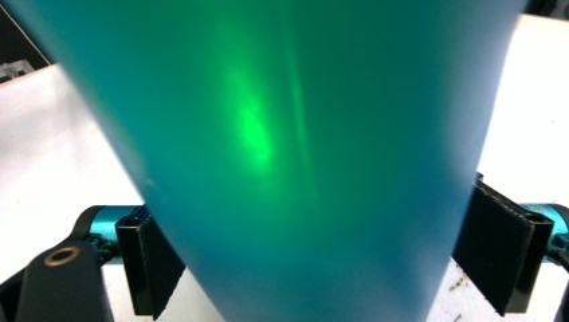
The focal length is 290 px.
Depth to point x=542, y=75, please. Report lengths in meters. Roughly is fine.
About 0.23 meters

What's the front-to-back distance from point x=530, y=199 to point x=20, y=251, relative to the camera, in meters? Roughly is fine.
About 0.03 meters

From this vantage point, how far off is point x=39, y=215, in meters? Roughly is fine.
About 0.20 meters

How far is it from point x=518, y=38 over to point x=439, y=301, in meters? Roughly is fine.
About 0.27 meters

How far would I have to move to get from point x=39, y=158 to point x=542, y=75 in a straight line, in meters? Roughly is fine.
About 0.42 meters

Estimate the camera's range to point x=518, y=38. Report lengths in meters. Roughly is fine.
About 0.27 meters

